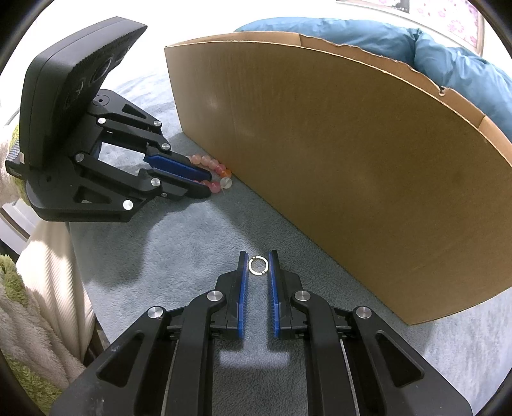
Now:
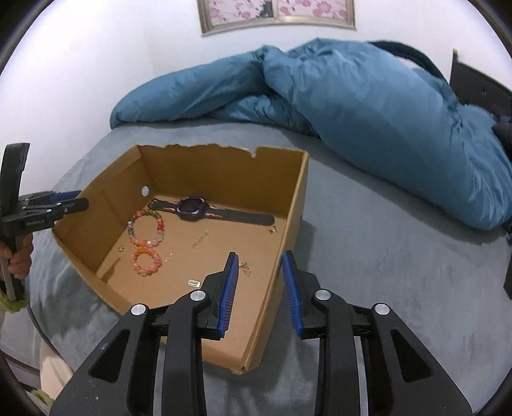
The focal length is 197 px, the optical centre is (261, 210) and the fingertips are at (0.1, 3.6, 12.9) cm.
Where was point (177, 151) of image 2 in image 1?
[354, 55]
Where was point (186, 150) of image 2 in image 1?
[368, 58]
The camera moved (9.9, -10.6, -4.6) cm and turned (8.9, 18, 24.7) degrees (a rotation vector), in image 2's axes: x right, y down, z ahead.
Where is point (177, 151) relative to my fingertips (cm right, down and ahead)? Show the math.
In image 1: (354, 55)
Lens distortion: too large to triangulate
Depth ≈ 27.0 cm
Right of the camera ≈ -12.9 cm
Down from the camera ≈ -8.9 cm
Offset = (right, down, depth) - fingertips = (-12.9, -8.9, 27.0) - (0.1, 3.6, 12.9) = (-13.0, -12.5, 14.1) cm
Between the fingers? no
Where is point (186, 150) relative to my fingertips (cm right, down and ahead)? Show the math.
In image 1: (368, 58)
Lens distortion: too large to triangulate
Depth ≈ 26.3 cm
Right of the camera ≈ -11.0 cm
Down from the camera ≈ -8.8 cm
Offset = (right, down, depth) - fingertips = (-11.0, -8.8, 26.3) - (0.1, 3.6, 12.9) = (-11.1, -12.4, 13.4) cm
Between the fingers? no
